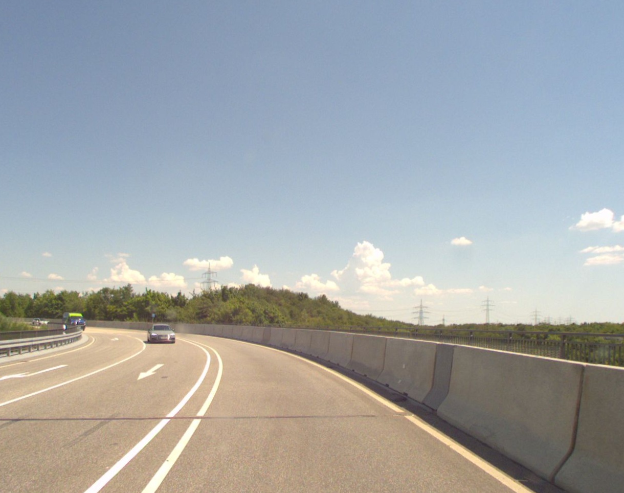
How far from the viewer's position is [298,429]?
698 cm

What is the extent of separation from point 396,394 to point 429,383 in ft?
4.96

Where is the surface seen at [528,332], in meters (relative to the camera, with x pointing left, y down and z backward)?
(-4.97, 2.02, -11.92)

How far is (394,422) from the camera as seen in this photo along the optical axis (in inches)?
302

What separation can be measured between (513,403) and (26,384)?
11.8 meters

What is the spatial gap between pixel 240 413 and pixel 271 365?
31.0ft

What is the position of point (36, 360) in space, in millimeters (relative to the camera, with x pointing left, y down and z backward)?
(11851, 4727, -19699)

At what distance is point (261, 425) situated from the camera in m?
7.20

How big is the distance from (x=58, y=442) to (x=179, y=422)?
1.86 metres

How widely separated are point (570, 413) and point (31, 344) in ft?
76.6

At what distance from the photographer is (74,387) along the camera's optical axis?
11.5 meters

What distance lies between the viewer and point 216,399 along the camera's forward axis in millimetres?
9868

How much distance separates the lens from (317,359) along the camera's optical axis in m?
20.4

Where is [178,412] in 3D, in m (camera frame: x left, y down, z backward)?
(2.38, 2.88, -8.27)

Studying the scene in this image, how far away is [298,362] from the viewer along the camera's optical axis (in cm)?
1923

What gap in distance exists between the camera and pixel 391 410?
866cm

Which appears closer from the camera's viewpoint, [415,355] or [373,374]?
[415,355]

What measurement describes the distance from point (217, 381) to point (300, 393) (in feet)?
10.3

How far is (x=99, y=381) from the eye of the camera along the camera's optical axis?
1282cm

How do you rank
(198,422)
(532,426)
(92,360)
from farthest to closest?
(92,360), (198,422), (532,426)

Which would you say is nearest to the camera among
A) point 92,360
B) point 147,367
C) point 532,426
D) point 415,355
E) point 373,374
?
point 532,426

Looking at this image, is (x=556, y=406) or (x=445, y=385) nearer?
(x=556, y=406)

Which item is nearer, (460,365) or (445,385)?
(460,365)
